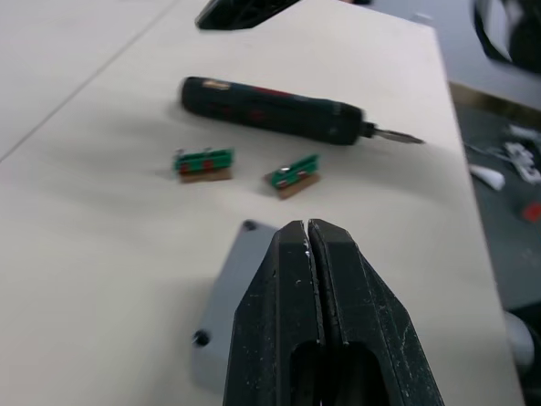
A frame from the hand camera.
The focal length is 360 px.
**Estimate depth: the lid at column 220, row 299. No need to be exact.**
~16 centimetres.

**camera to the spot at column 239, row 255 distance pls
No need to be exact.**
~18 centimetres.

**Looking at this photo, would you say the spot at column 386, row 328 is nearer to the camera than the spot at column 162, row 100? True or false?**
True.

